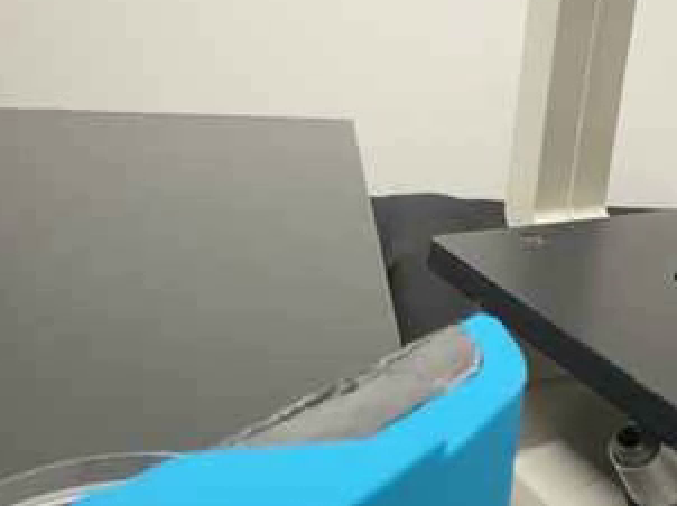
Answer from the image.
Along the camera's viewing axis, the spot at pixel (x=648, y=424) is 10.2 in out.
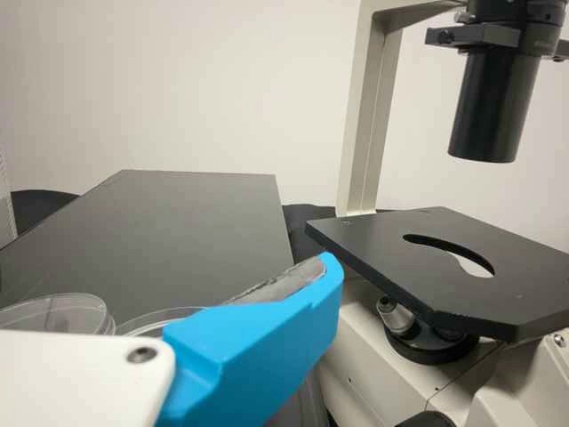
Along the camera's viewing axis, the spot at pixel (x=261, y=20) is 34.9 in out.
